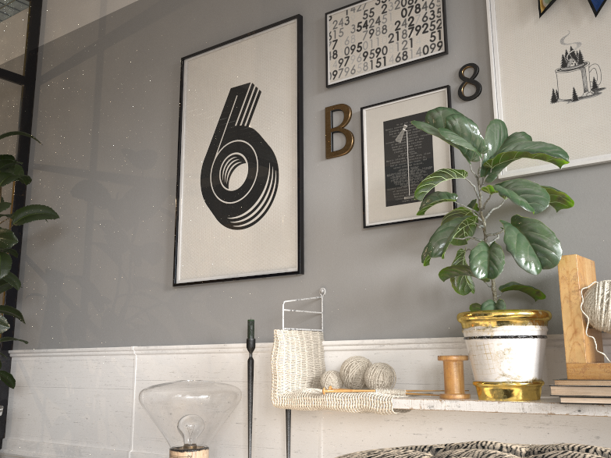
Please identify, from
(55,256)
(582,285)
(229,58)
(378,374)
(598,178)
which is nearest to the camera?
(582,285)

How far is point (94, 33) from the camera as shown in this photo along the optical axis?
432 centimetres

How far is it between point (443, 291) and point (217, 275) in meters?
1.18

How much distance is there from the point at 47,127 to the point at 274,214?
2110 millimetres

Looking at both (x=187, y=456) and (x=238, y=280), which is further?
(x=238, y=280)

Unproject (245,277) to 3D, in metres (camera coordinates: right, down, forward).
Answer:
(-0.28, 0.22, 3.20)

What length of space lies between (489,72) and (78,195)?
2.61 meters

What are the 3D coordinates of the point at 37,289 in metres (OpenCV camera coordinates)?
(-1.64, 0.37, 4.28)

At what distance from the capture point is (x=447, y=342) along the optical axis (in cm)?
256

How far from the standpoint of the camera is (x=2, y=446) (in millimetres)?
4218

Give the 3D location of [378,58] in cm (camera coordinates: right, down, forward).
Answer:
(31, -73, 293)

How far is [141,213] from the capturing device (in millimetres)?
3778

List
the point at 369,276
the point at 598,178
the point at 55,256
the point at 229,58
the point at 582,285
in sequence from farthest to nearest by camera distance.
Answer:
the point at 55,256, the point at 229,58, the point at 369,276, the point at 598,178, the point at 582,285

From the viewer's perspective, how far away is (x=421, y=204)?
2385mm

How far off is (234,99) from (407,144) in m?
1.05

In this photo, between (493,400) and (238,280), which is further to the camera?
(238,280)

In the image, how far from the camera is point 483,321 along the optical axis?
2.16 metres

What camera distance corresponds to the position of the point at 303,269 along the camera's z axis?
304cm

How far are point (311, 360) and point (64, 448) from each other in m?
1.83

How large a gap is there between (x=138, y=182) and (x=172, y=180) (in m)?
0.28

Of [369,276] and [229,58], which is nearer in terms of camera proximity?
[369,276]

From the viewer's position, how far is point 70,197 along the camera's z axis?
13.8 feet

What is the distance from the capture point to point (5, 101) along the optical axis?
4484 millimetres
